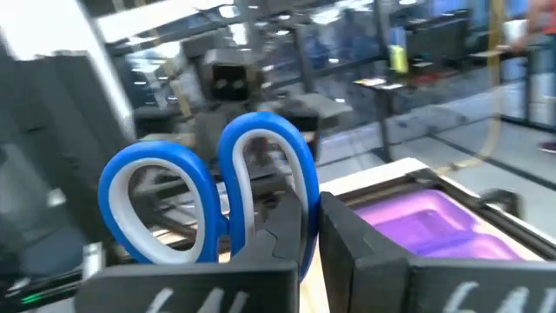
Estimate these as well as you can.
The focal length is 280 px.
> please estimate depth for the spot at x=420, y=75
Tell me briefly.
The scene depth at the spot at x=420, y=75 is 2.10 m.
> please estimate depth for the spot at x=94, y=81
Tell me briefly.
The scene depth at the spot at x=94, y=81 is 2.87 m.
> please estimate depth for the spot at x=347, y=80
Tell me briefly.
The scene depth at the spot at x=347, y=80 is 3.57 m.
